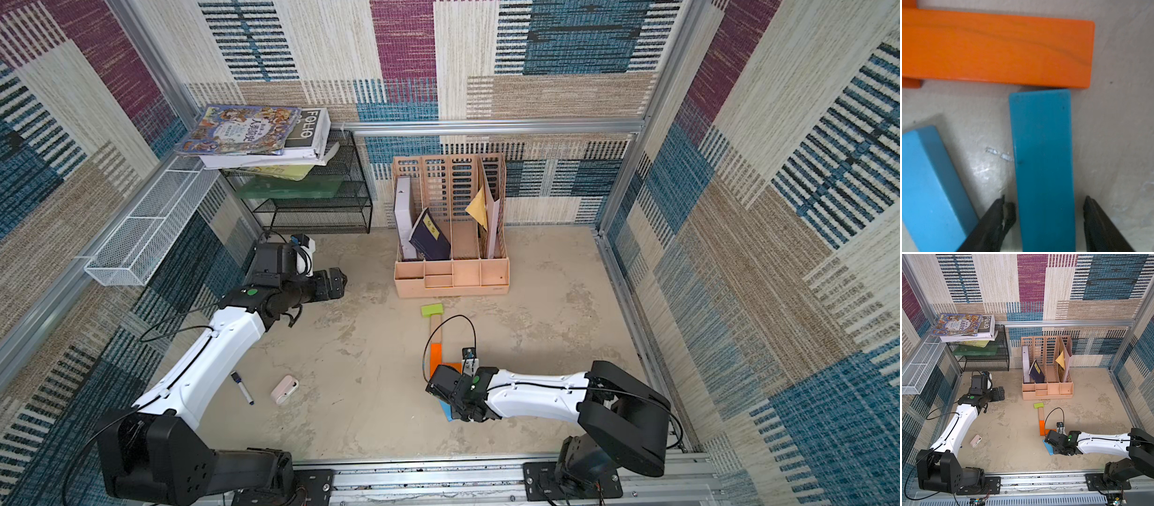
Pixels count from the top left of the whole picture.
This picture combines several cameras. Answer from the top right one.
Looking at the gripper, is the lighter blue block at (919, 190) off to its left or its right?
Left.
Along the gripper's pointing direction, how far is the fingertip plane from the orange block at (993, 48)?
1.8cm.
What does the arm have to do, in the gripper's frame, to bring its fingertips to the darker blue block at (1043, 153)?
0.2cm to the left, 4.1cm up and 0.0cm back.
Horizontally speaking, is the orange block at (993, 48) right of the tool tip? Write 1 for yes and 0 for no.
0
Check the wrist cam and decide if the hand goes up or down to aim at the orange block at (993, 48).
Up.
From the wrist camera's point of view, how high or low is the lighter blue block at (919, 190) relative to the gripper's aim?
2.3cm up.
